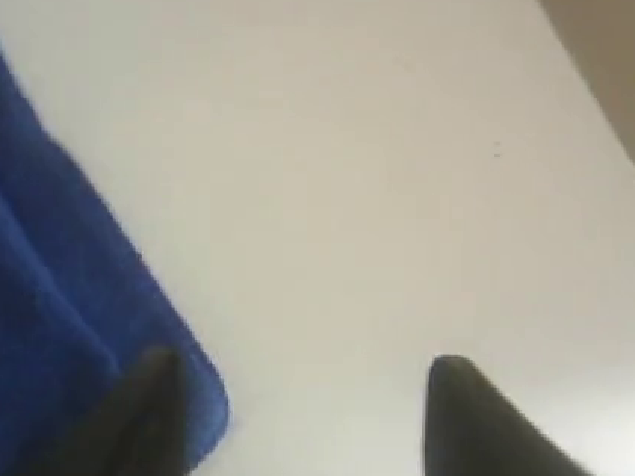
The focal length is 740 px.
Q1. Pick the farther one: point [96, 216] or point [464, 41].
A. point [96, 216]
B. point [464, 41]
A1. B. point [464, 41]

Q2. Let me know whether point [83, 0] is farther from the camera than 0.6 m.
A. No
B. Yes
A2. A. No

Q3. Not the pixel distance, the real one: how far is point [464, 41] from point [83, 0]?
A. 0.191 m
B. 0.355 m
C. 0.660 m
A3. A. 0.191 m

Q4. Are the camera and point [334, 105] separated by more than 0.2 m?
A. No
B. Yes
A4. B. Yes

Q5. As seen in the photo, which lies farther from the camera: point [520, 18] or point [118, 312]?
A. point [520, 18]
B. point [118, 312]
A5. A. point [520, 18]

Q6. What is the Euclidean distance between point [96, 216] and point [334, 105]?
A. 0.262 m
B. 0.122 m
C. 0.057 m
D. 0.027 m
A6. B. 0.122 m

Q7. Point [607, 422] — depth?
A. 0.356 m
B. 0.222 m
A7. A. 0.356 m

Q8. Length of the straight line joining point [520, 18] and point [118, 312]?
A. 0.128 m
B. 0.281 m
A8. B. 0.281 m

